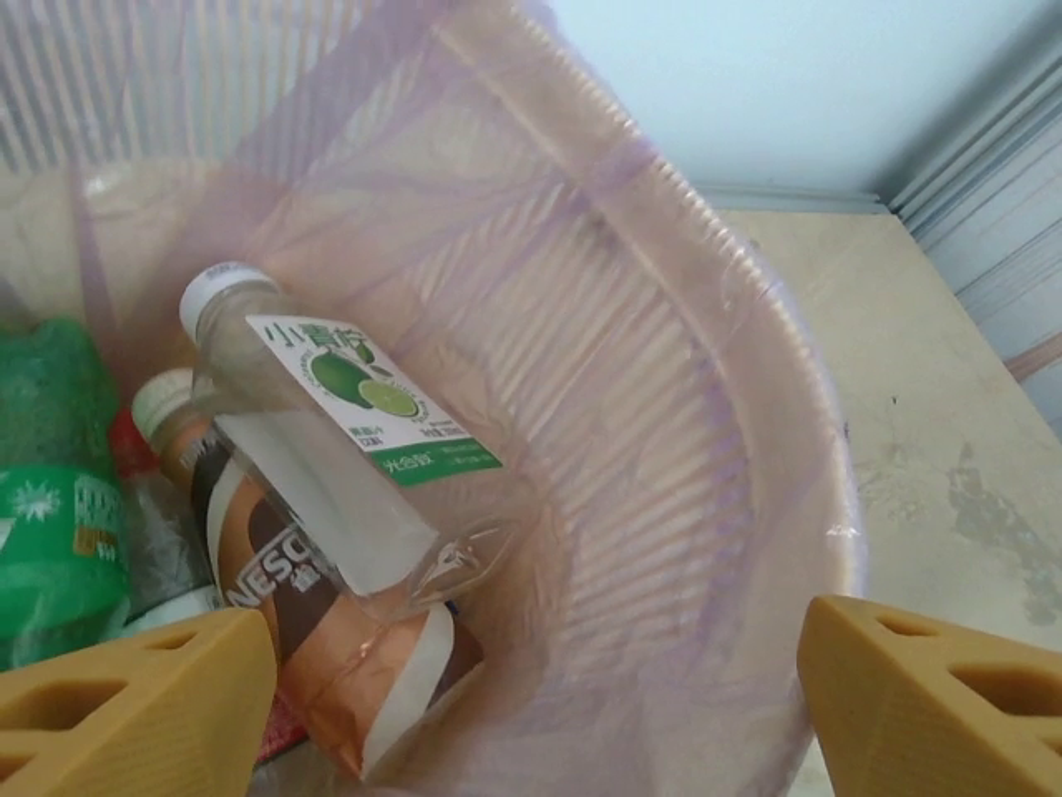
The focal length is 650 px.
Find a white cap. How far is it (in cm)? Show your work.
Position in the image: (234, 273)
Endpoints: (181, 320), (253, 267)
Apparent size = √((253 - 181)² + (320 - 267)²) = 89 px
Real size ≈ 3.2 cm
Depth = focal length × real size / apparent size = 650 × 3.2 / 89 = 23.4 cm
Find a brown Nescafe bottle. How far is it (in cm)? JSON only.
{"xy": [362, 681], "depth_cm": 17.4}
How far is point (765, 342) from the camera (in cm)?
13.4
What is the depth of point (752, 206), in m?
0.722
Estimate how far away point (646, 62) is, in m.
0.615
